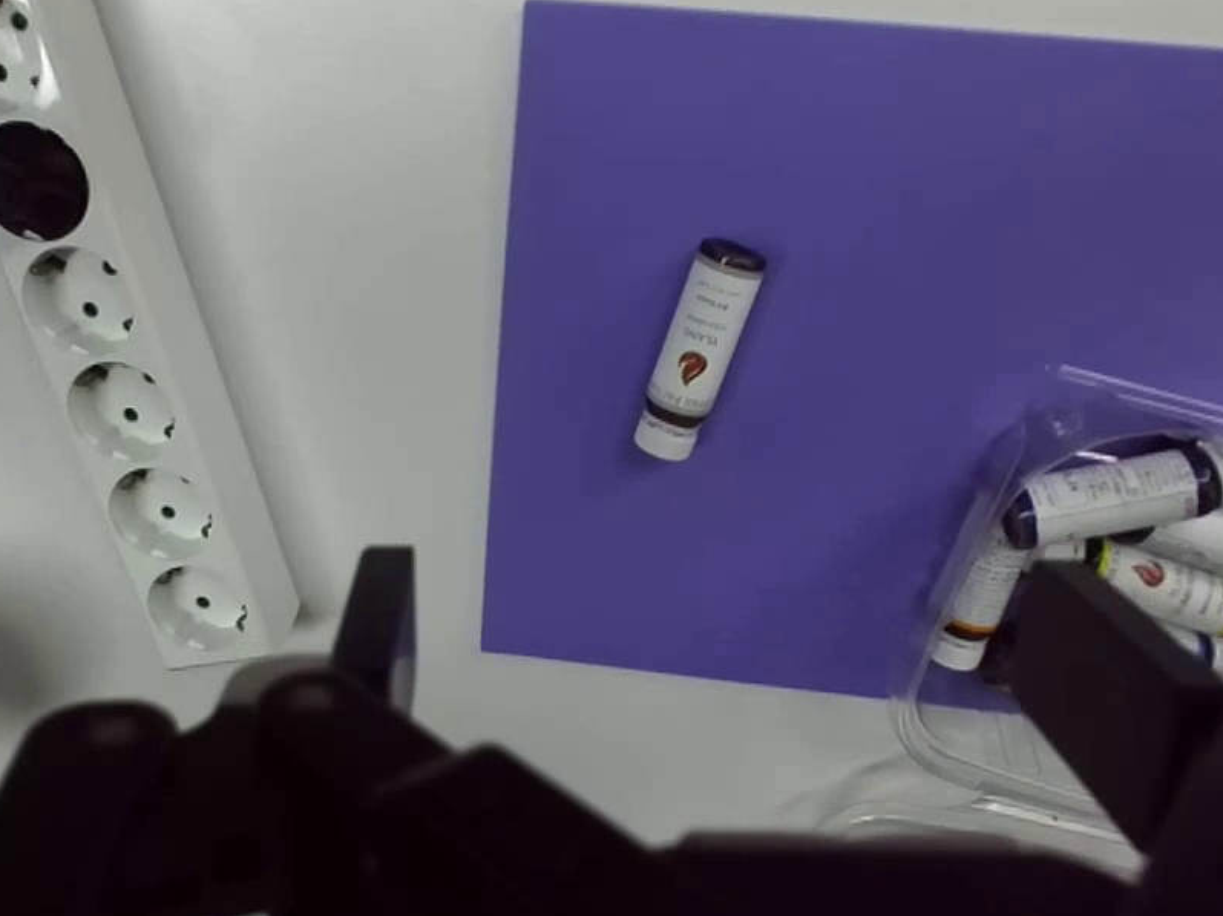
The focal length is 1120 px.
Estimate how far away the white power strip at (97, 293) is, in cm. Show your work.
Physical size: about 5.7 cm
Edge pixels: (26, 318), (181, 264)
Apparent size = sqrt((181 - 26)^2 + (318 - 264)^2) = 164 px
Distance from the camera = focal length * physical size / apparent size = 1120 * 5.7 / 164 = 38.9 cm
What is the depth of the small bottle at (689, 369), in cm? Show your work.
Physical size: about 8.2 cm
Edge pixels: (656, 457), (737, 244)
Apparent size = sqrt((737 - 656)^2 + (457 - 244)^2) = 228 px
Distance from the camera = focal length * physical size / apparent size = 1120 * 8.2 / 228 = 40.3 cm
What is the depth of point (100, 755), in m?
0.103
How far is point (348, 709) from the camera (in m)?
0.113
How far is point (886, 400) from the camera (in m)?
0.412
